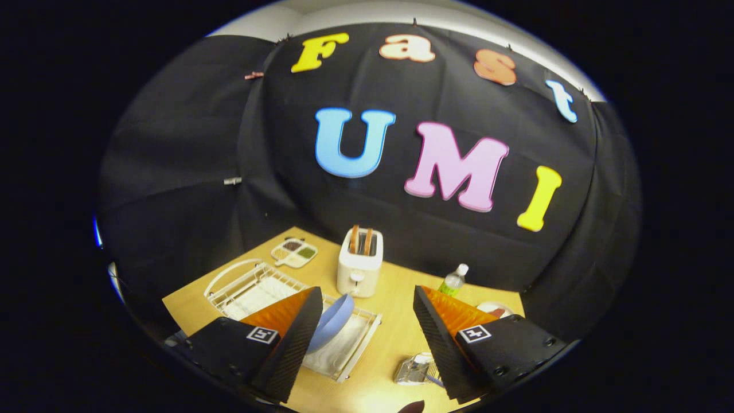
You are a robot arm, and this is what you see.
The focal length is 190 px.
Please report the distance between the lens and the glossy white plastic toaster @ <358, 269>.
0.477 metres
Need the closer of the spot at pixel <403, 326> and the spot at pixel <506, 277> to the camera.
the spot at pixel <403, 326>
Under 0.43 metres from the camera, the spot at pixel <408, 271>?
no
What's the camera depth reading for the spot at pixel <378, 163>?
0.695 metres
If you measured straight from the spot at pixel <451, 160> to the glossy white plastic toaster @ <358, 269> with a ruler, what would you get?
0.529 metres
